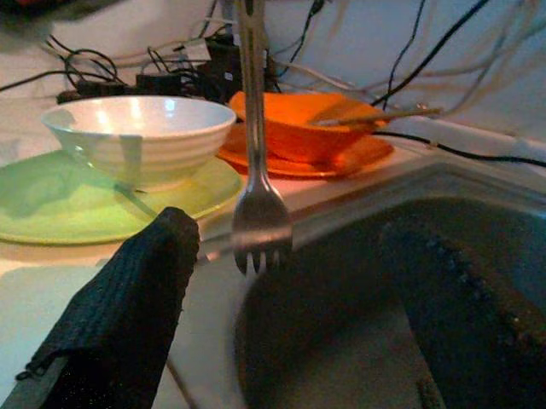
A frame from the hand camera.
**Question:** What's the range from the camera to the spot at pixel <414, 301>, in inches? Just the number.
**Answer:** 3.3

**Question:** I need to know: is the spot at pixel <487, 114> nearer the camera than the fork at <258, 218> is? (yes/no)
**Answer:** No

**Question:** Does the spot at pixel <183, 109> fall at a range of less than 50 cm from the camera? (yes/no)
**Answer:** Yes

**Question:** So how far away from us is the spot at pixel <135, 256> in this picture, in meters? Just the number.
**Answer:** 0.073

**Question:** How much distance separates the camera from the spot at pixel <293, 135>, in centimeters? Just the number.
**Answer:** 35.2

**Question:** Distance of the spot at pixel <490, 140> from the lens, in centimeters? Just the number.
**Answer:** 43.4

